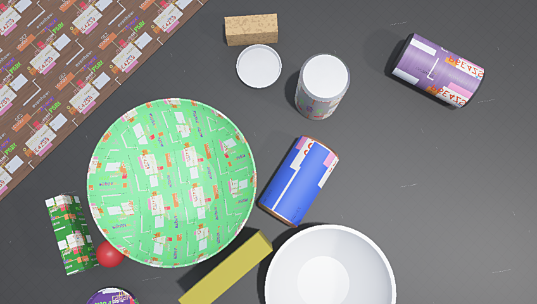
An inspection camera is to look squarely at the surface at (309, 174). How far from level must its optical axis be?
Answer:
77°
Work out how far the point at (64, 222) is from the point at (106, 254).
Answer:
7 cm
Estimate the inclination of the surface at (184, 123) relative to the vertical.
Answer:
40°
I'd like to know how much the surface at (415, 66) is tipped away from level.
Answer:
40°
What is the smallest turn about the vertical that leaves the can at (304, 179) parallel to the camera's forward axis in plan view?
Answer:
32°
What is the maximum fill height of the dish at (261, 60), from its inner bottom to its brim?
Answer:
1 cm
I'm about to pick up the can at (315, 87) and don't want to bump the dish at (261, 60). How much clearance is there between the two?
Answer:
3 cm
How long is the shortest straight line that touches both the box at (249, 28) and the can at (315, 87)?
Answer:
8 cm
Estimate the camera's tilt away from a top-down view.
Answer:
8°
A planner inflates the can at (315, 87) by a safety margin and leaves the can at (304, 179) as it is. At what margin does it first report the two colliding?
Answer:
3 cm
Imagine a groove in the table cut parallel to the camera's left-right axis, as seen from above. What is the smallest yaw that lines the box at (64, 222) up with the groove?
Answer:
70°
